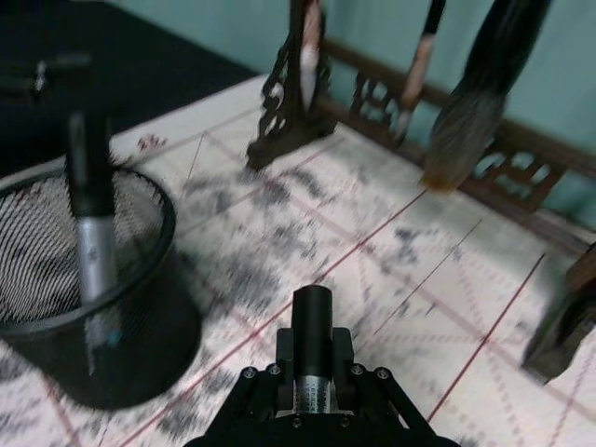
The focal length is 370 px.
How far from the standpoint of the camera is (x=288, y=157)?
1.106 ft

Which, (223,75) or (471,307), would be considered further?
(223,75)

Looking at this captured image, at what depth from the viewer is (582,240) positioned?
0.200 m

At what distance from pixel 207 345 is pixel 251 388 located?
8.4 centimetres

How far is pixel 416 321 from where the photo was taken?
0.747 feet

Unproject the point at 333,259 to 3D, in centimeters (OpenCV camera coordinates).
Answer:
(2.7, 2.5, 25.8)

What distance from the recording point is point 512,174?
20.9cm

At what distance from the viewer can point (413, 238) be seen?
0.274 metres

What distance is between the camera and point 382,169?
33.0 centimetres

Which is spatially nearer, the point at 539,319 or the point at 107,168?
the point at 107,168

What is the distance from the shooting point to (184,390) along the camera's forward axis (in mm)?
196

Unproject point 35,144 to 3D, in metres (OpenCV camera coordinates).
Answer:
(-0.238, -0.072, 0.333)

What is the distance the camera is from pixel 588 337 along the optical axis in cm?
22.4

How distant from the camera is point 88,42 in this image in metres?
0.493

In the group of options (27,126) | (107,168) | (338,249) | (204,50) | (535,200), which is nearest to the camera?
(107,168)

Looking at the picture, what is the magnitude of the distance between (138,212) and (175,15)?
1.457ft

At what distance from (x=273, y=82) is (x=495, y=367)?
0.244m

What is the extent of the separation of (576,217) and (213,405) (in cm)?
29.8

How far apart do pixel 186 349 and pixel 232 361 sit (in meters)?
0.027

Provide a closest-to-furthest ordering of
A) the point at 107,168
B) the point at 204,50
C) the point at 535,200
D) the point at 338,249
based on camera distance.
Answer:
the point at 107,168, the point at 535,200, the point at 338,249, the point at 204,50

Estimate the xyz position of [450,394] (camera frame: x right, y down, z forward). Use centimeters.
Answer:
(8.4, 9.3, 19.9)

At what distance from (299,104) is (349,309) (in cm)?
17.5
